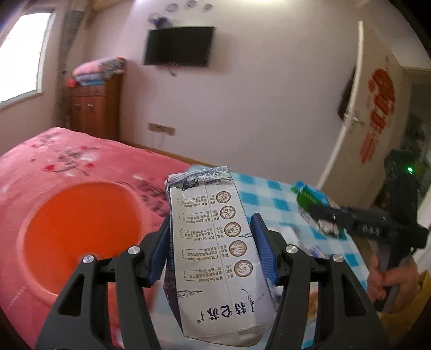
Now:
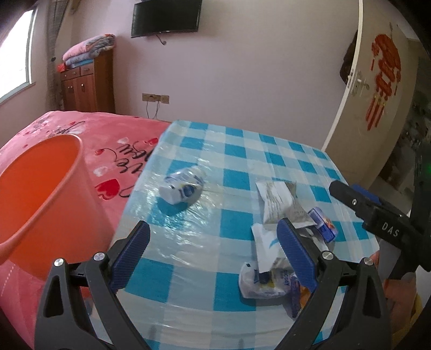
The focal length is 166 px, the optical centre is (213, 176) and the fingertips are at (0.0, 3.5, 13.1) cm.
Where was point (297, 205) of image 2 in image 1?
[301, 244]
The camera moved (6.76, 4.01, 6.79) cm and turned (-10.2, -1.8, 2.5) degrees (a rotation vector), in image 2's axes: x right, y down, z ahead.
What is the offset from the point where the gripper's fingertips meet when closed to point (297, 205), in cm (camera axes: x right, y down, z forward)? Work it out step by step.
Match in image 1: (301, 244)
Lens distortion: too large to triangulate
Depth ≈ 24.8 cm
Right of the camera ≈ 14.1 cm
Down from the camera ≈ 4.9 cm
Offset = (right, down, depth) - fingertips = (14.1, 4.9, 24.8) - (0.0, 3.5, 13.1) = (14.1, 1.4, 11.7) cm
Would the fingertips close on that exact spot? no
